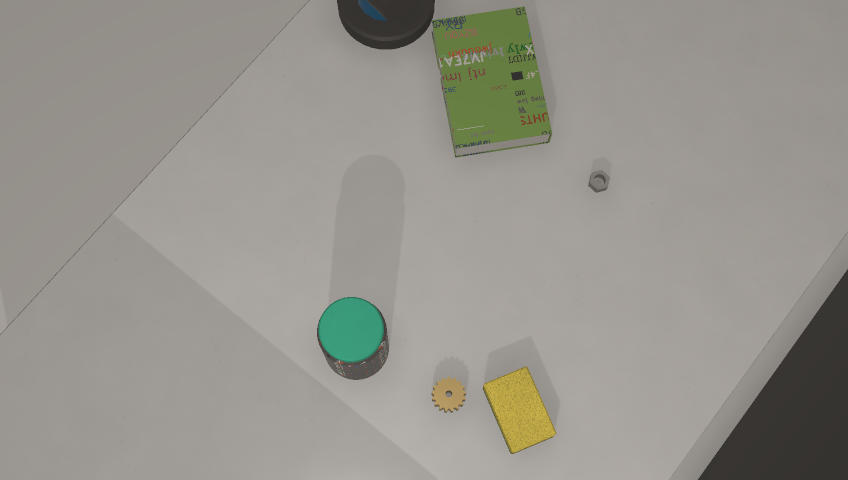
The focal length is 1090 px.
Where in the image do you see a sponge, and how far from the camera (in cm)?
(519, 410), 138.1 cm

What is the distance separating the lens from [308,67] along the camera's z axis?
5.069 ft

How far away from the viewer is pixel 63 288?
145.3cm

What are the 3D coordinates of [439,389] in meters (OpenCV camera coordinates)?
(0.020, 0.192, 1.399)

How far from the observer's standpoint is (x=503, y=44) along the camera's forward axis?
151.8 centimetres

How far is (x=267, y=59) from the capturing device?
1.548 metres

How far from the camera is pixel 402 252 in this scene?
147.0 cm

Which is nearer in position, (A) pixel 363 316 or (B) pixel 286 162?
(A) pixel 363 316

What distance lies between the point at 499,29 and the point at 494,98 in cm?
10.5

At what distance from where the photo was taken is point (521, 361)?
1429 mm

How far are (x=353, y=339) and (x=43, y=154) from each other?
3.820 feet

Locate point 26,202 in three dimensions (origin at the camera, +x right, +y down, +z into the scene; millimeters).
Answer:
(-793, -75, 2169)

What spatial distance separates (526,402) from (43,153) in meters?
1.272

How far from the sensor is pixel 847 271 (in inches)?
83.60

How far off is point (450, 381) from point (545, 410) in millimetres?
127

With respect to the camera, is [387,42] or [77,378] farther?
[387,42]

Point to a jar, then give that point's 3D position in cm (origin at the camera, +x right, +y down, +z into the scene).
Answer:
(353, 338), at (-8.4, 11.8, 130.3)

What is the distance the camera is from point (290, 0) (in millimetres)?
2297
